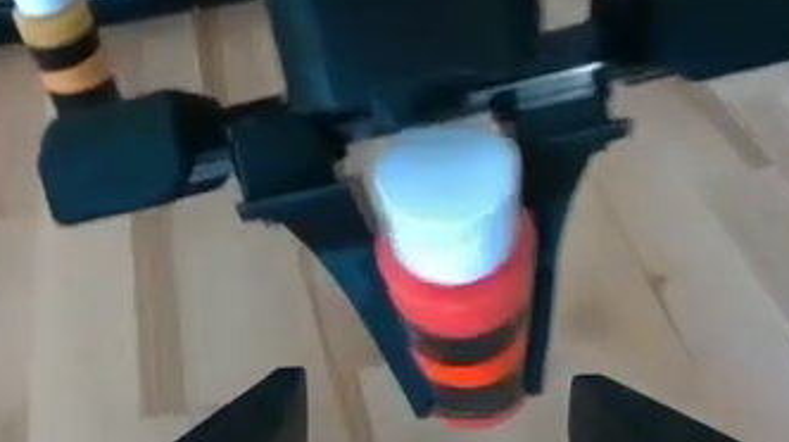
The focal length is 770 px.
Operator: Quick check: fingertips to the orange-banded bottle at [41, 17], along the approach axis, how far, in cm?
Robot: about 26.6 cm
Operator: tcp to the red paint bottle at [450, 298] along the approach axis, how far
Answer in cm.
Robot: about 4.7 cm
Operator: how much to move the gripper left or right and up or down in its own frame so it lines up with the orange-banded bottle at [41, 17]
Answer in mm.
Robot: left 160 mm and up 44 mm
